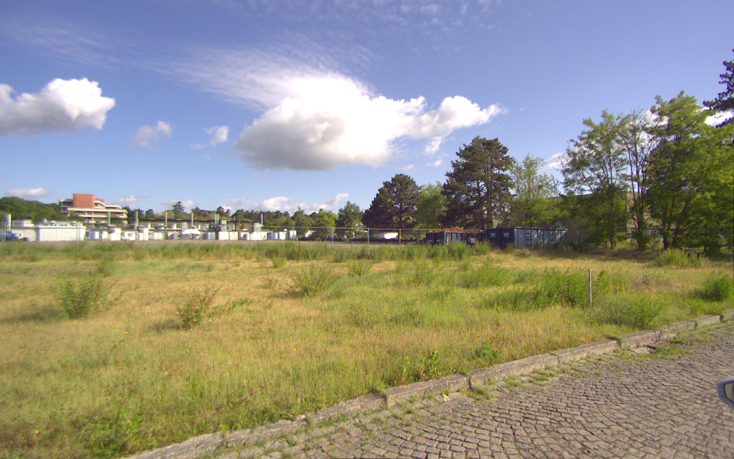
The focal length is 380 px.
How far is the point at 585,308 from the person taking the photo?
6594 mm

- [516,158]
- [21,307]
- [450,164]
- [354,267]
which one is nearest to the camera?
[21,307]

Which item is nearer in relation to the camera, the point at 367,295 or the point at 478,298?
the point at 478,298

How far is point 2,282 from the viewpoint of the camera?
33.4ft

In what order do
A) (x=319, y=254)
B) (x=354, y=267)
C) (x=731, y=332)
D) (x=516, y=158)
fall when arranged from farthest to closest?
1. (x=516, y=158)
2. (x=319, y=254)
3. (x=354, y=267)
4. (x=731, y=332)

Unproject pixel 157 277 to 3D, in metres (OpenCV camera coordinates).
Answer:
(-6.63, 1.36, 11.77)

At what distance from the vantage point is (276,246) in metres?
20.5

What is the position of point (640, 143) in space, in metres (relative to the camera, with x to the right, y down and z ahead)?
(19.56, -6.17, 27.15)

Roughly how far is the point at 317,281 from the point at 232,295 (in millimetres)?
1948

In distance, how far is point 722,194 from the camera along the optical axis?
2151cm

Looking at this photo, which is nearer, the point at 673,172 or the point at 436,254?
the point at 436,254

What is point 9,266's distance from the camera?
14074 millimetres

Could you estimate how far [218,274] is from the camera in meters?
12.8

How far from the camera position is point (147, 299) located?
806 centimetres

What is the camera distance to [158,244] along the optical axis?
24.1 meters

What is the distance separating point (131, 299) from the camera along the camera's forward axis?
805 centimetres

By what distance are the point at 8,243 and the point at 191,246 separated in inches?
341

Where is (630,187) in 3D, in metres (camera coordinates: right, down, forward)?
(18.27, -2.99, 26.43)

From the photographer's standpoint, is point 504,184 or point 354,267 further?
point 504,184

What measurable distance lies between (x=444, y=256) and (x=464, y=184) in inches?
2005

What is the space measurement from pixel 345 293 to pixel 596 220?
23.4m

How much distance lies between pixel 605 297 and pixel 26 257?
2371cm

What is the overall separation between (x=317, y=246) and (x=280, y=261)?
134 inches
